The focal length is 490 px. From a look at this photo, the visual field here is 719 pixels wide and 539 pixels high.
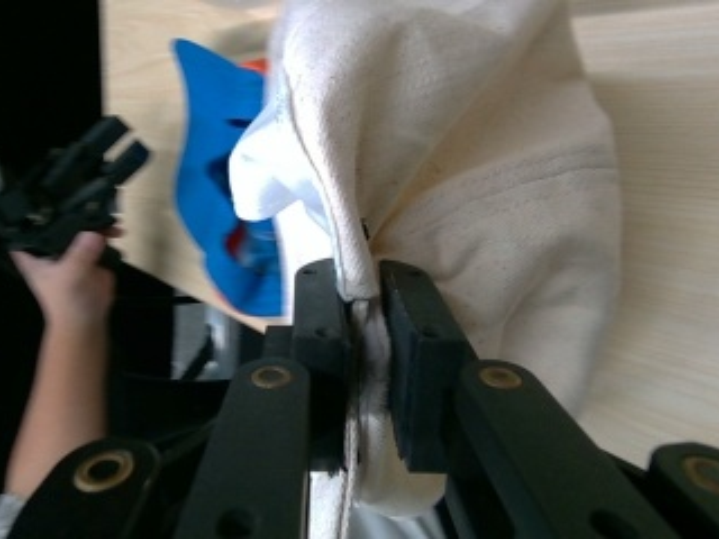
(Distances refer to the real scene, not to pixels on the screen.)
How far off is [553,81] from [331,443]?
0.384 ft

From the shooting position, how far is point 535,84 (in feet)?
0.461

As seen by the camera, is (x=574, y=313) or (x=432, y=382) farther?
(x=574, y=313)

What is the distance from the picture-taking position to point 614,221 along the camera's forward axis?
14.6 cm

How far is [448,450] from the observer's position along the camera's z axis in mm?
79

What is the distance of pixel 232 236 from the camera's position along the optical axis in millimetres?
366

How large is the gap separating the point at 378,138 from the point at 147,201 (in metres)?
0.467

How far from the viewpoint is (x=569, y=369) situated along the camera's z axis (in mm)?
159

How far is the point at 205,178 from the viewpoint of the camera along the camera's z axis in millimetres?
392

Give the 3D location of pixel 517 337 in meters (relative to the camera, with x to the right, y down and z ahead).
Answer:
(0.050, 0.022, 0.160)

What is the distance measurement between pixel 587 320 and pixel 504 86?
0.073 metres

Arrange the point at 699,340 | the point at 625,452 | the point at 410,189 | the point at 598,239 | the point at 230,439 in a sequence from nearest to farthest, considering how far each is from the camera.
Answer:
1. the point at 230,439
2. the point at 410,189
3. the point at 598,239
4. the point at 699,340
5. the point at 625,452

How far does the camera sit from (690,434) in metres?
0.214

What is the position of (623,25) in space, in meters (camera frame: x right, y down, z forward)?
(0.107, -0.100, 0.208)

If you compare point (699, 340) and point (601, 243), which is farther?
point (699, 340)

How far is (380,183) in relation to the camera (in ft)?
0.345

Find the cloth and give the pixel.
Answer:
(425,147)

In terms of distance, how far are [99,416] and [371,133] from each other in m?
0.497
